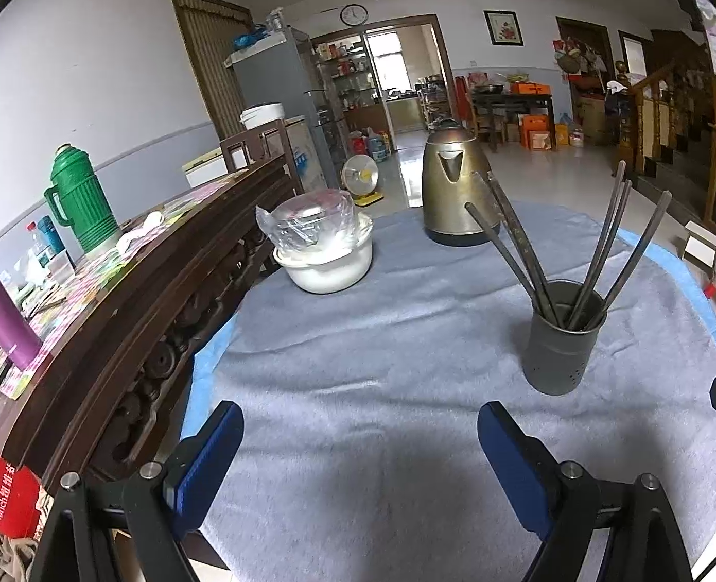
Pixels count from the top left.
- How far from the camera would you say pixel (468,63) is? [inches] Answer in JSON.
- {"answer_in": 132.8}
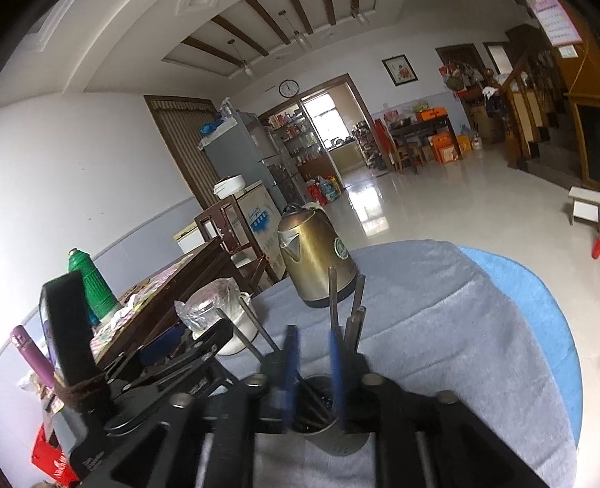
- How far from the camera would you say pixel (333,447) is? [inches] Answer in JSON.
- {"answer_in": 8.2}
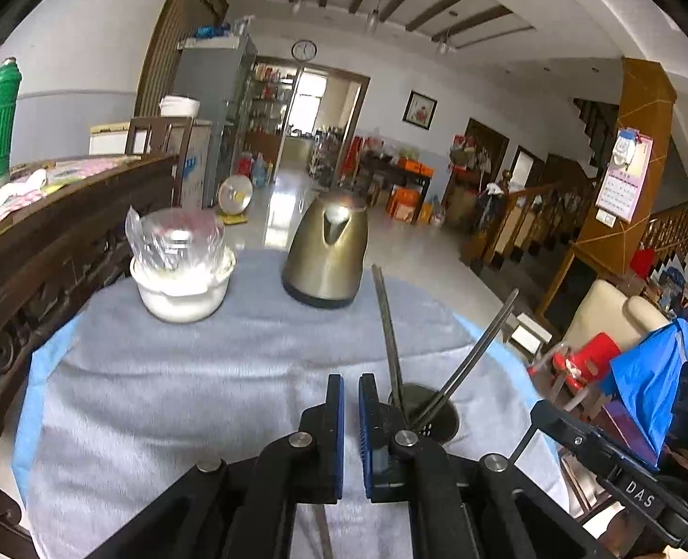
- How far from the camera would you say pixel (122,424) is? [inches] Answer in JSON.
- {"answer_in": 9.2}
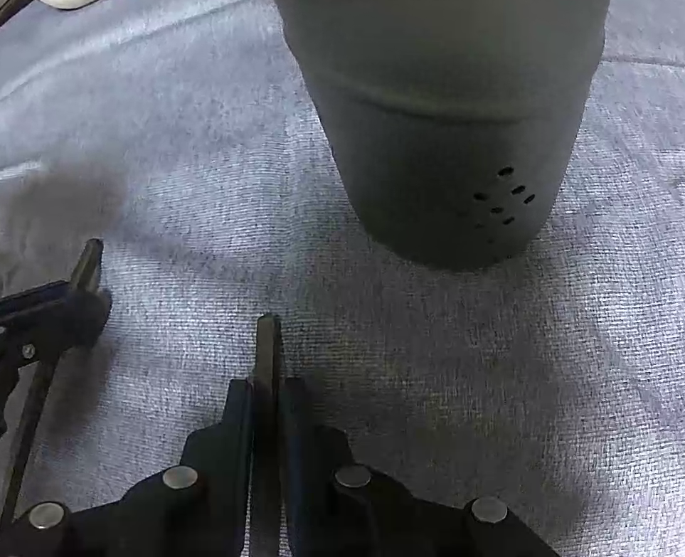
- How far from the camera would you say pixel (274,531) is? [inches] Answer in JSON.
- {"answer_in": 4.3}
